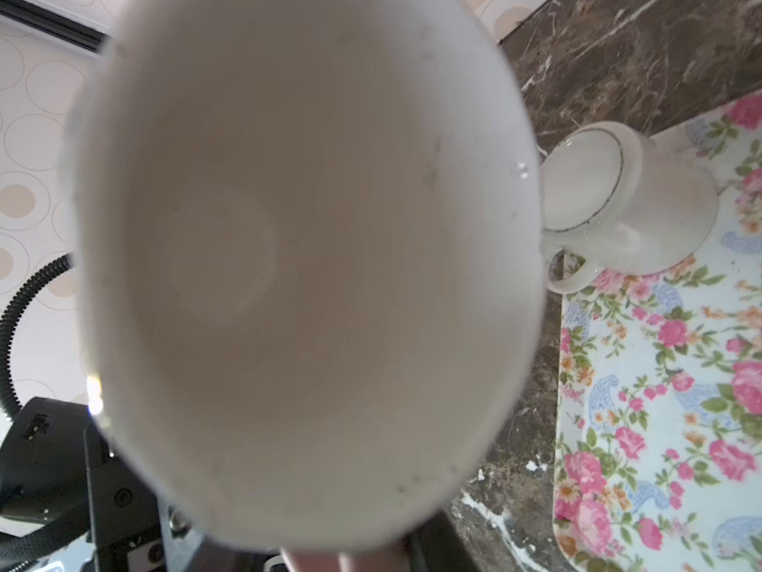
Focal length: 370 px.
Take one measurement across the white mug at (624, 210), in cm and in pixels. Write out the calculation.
Physical size ≈ 10.6 cm
Edge pixels: (604, 122), (640, 275)
Size in pixels = √((640 - 604)² + (275 - 122)²) = 157 px
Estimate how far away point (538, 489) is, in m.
0.315
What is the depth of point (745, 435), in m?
0.209
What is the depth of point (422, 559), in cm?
6.3
